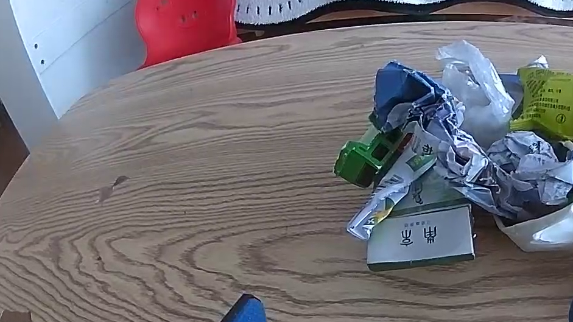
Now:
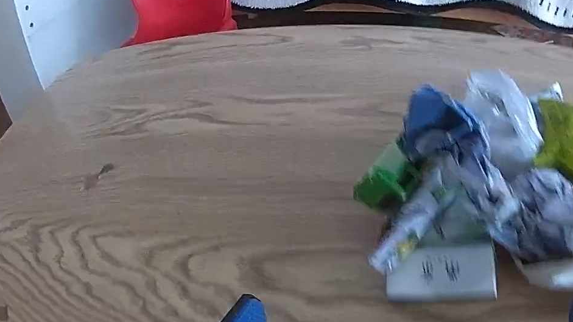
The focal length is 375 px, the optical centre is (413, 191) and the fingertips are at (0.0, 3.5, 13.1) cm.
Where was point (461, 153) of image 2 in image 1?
[427, 120]
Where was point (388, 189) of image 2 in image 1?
[363, 161]
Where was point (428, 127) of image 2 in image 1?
[396, 100]
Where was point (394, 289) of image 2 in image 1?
[374, 256]
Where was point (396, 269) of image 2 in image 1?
[375, 236]
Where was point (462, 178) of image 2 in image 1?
[429, 143]
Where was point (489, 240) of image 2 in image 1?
[466, 203]
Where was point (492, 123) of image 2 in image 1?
[469, 96]
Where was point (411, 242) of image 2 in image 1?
[387, 210]
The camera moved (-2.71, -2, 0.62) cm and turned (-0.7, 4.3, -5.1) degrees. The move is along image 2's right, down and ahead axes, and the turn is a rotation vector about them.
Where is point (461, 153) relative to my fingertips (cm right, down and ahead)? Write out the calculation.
Same point in image 1: (427, 120)
Lens distortion: small
Corrected for the turn = (427, 120) rotated by (0.7, -4.3, 5.1) degrees = (405, 116)
Disparity in x = 405 − 461 = -56 px
Pixels from centre = 405 − 413 = -8 px
Depth = (focal length × move right − pixels from centre × move ahead) / disparity = (375 × (-2.71) − (-8) × 0.62) / (-56) = (-1016.25 − (-4.96)) / (-56) = -1011.29 / (-56) = 18.1 cm
Right of the camera = (x − centre x) × depth / focal length = (461 − 413) × 18.1 / 375 = 2.3 cm
Down from the camera = (y − centre y) × depth / focal length = (153 − 191) × 18.1 / 375 = -1.8 cm
Offset = (right, down, depth) − fingertips = (2.3, -1.8, 18.1) − (0.0, 3.5, 13.1) = (2.3, -5.3, 5.0) cm
Between the fingers? no
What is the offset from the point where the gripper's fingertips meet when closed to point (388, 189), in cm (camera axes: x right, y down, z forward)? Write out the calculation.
Same point in image 1: (363, 161)
Lens distortion: small
Corrected for the turn = (363, 161) rotated by (0.7, -4.3, 5.1) degrees = (337, 150)
Disparity in x = 337 − 388 = -51 px
Pixels from centre = 337 − 413 = -76 px
Depth = (focal length × move right − pixels from centre × move ahead) / disparity = (375 × (-2.71) − (-76) × 0.62) / (-51) = (-1016.25 − (-47.12)) / (-51) = -969.13 / (-51) = 19.0 cm
Right of the camera = (x − centre x) × depth / focal length = (388 − 413) × 19.0 / 375 = -1.3 cm
Down from the camera = (y − centre y) × depth / focal length = (189 − 191) × 19.0 / 375 = -0.1 cm
Offset = (right, down, depth) − fingertips = (-1.3, -0.1, 19.0) − (0.0, 3.5, 13.1) = (-1.3, -3.6, 5.9) cm
Between the fingers? no
